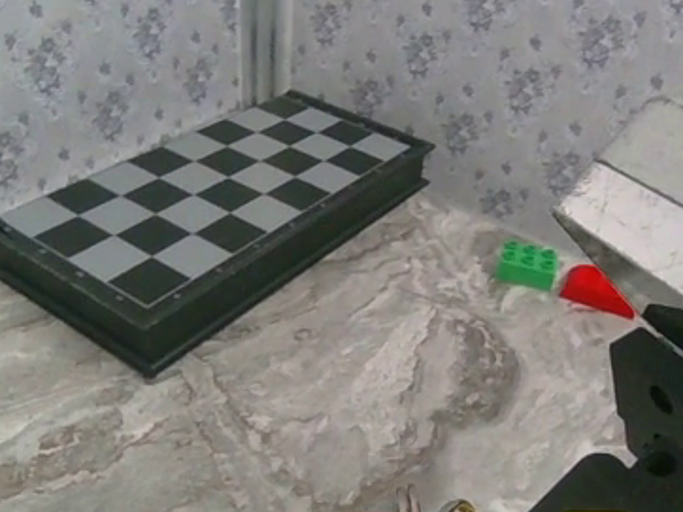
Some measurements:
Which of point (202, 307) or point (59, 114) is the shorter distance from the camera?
point (202, 307)
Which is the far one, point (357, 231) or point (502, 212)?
point (502, 212)
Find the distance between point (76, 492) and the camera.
16.8 inches
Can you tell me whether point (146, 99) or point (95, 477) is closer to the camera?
point (95, 477)
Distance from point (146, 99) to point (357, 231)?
10.5 inches
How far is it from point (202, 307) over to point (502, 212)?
14.8 inches
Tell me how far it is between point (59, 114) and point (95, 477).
14.5 inches
